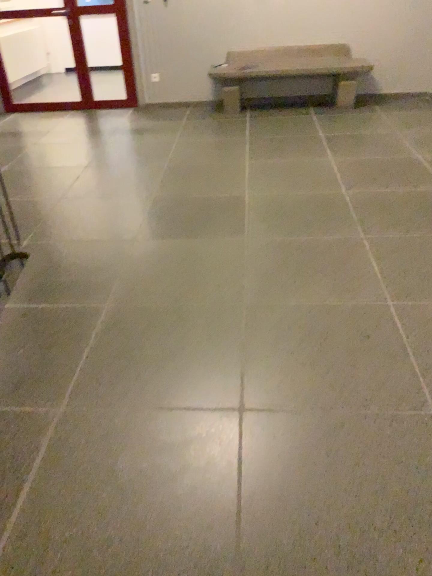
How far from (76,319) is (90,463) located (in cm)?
85

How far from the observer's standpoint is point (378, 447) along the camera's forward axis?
161 cm

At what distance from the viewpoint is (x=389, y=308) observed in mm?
2248

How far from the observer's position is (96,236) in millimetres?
3037

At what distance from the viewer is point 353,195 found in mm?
3359

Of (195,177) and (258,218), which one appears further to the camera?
(195,177)

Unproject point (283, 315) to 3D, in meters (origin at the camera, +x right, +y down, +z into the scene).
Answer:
(0.32, 0.16, 2.25)

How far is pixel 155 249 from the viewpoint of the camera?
2.85 metres

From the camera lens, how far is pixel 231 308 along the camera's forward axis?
7.62 ft

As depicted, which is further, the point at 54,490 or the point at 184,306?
the point at 184,306

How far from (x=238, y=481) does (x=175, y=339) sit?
0.77 metres

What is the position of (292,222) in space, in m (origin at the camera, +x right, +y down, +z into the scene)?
(0.49, -0.38, 3.06)

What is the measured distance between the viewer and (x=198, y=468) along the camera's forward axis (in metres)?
1.58

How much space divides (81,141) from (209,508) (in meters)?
4.13

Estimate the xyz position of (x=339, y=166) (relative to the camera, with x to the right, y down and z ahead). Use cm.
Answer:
(100, -92, 385)

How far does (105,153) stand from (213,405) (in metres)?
3.27

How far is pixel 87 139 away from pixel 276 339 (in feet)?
11.6

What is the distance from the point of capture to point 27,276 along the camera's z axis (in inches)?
106

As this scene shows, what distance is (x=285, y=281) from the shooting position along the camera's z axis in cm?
249

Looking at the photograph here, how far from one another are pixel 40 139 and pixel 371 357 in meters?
4.20

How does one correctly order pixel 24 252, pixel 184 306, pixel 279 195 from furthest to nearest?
pixel 279 195 > pixel 24 252 > pixel 184 306

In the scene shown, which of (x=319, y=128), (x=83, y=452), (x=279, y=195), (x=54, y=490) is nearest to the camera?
(x=54, y=490)

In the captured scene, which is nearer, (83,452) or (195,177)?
(83,452)
